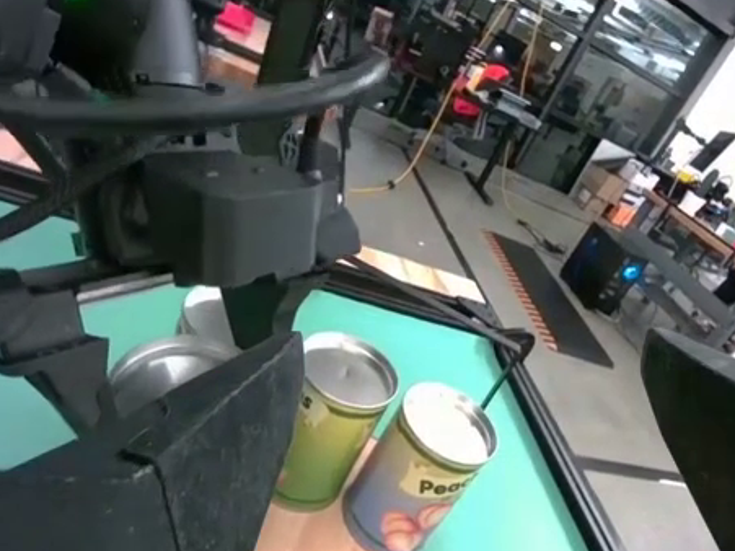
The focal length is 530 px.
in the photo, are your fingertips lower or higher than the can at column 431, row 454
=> The fingertips are higher in the photo.
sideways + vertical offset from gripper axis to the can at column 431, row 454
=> Shift 1.6 centimeters left and 15.5 centimeters down.
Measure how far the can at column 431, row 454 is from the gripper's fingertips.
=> My estimate: 22.2 centimeters.
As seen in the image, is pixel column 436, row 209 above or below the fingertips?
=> Pixel column 436, row 209 appears above the fingertips in the image.
